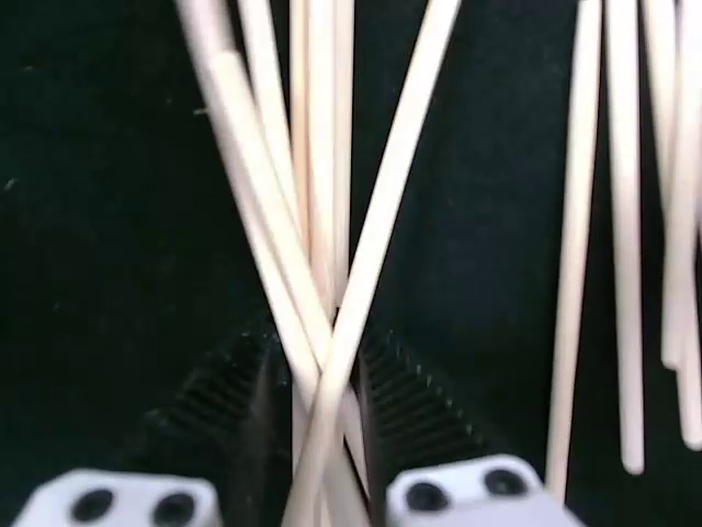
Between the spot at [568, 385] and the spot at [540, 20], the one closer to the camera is the spot at [540, 20].
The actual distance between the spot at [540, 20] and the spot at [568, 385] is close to 10 centimetres.
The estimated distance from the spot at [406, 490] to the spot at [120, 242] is 9 centimetres.
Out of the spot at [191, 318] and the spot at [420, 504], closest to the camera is the spot at [420, 504].
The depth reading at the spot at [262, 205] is 11 centimetres.
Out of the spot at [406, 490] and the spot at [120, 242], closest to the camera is the spot at [406, 490].
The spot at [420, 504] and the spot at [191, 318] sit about 8 centimetres from each other.
